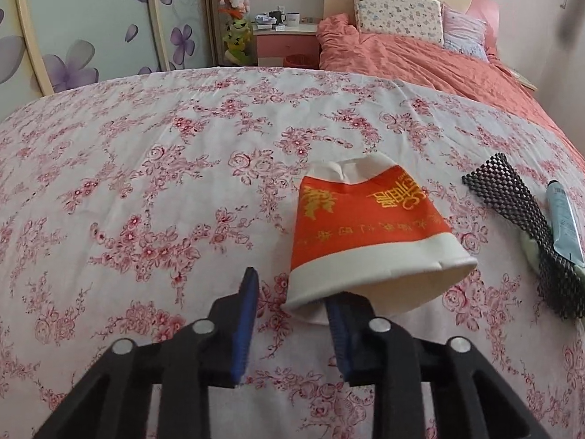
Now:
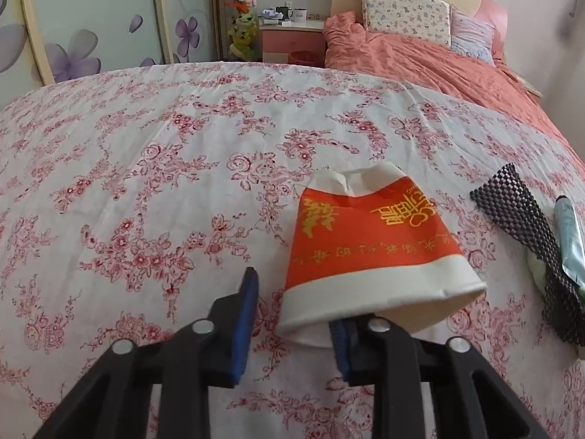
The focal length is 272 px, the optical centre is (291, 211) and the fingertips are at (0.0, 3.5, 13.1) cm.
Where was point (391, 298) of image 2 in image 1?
[391, 269]
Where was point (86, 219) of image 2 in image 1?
[94, 218]
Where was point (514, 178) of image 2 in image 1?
[506, 164]
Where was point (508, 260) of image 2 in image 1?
[501, 241]
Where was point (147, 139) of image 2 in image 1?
[150, 142]
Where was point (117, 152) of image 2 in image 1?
[122, 155]
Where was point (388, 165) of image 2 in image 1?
[381, 156]
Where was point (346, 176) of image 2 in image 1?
[342, 166]
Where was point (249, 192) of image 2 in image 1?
[250, 186]
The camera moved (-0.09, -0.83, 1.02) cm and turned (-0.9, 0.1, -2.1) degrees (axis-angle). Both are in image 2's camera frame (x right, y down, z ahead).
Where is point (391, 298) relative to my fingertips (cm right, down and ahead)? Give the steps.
In image 1: (391, 269)
Lens distortion: too large to triangulate
Depth ≈ 8.1 cm
Right of the camera ≈ 3.3 cm
Down from the camera ≈ 2.9 cm
From the fingertips = (right, down, depth) − fingertips = (3.3, 2.9, 8.1) − (0.0, 3.5, 13.1) = (3.3, -0.6, -5.0) cm
Would closing now pinch that exact spot? no
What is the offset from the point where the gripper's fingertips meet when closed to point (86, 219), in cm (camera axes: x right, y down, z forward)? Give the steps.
In image 1: (94, 218)
Lens distortion: too large to triangulate
Depth ≈ 14.5 cm
Right of the camera ≈ -13.9 cm
Down from the camera ≈ 0.6 cm
From the fingertips = (right, down, depth) − fingertips = (-13.9, 0.6, 14.5) − (0.0, 3.5, 13.1) = (-13.9, -2.9, 1.4) cm
Would closing now pinch that exact spot? no
